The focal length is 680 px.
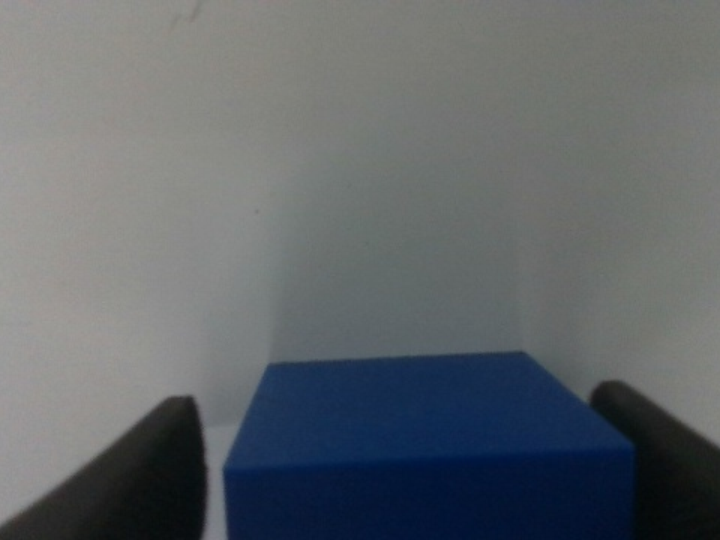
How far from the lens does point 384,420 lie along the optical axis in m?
0.106

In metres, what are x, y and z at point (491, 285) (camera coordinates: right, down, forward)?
(0.028, 0.003, 0.143)

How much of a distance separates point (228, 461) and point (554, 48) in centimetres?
10.4

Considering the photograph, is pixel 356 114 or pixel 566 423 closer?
pixel 566 423

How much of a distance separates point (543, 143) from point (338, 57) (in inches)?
1.82

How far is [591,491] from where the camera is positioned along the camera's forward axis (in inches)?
3.73

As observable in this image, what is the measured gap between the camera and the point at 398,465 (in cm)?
9.2

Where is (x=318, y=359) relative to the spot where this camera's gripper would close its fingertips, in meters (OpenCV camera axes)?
(-0.016, -0.012, 0.024)

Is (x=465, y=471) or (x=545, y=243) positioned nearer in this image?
(x=465, y=471)

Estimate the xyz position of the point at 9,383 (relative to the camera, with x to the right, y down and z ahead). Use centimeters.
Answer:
(-7.2, 2.3, 14.3)

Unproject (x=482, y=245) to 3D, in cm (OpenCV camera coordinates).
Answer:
(2.6, -0.5, 14.3)

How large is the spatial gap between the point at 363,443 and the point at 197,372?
0.188 feet

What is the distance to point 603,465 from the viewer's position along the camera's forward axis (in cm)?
9.4

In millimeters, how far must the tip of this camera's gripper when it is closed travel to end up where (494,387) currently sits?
20

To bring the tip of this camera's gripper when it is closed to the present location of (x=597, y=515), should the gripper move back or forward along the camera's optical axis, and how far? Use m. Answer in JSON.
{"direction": "back", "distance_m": 0.024}

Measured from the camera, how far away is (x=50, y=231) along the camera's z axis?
14.1 cm

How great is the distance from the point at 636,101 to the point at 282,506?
0.108m

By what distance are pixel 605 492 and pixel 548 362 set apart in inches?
2.01

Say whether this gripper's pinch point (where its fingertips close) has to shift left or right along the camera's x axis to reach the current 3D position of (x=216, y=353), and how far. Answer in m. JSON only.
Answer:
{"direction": "left", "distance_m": 0.037}

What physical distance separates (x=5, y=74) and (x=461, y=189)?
9.5cm

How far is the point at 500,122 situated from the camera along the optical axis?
14.1cm

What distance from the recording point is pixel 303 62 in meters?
0.140

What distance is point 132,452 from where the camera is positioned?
0.097 meters

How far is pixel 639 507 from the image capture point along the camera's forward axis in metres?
0.097

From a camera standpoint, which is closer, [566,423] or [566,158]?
[566,423]
